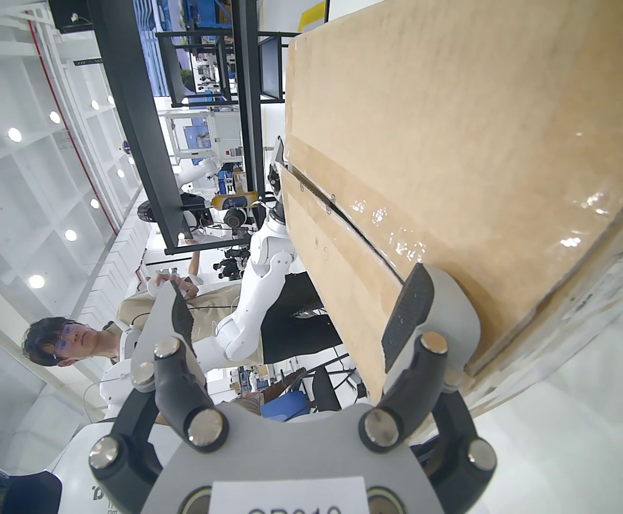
the point at (143, 213) depth value (inches) ... 64.9
farther from lens, the point at (465, 322) or the point at (360, 163) ... point at (360, 163)
the point at (134, 498) depth (inches) ... 2.1
d_depth(the point at (400, 229), the point at (510, 300)) (inches) ... 1.8
